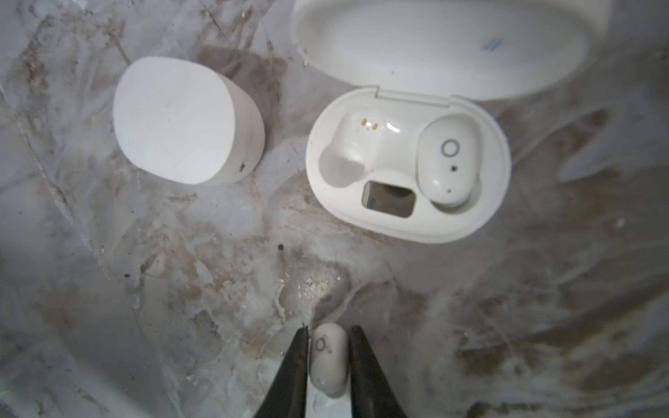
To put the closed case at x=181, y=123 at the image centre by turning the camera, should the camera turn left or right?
Left
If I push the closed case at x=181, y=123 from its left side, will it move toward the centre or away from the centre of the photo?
Toward the centre
